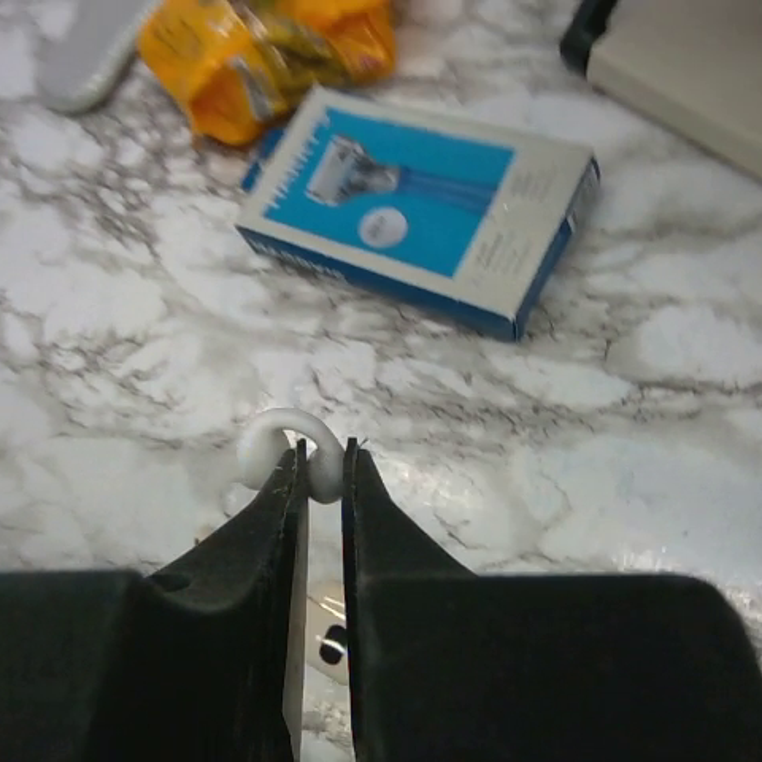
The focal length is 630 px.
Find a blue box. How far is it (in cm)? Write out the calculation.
Position in the image: (440, 213)
Opposite edges: (382, 293), (446, 116)
Span in pixels = √((446 − 382)² + (293 − 116)²) = 188 px
Physical span ≈ 11.8 cm
Distance from the camera = focal length × physical span / span in pixels = 630 × 11.8 / 188 = 39.5 cm
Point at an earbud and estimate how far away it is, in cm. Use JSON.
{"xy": [264, 443], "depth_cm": 14.8}
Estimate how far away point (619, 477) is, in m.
0.32
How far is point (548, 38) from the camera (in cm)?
41.8
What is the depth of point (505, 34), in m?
0.43
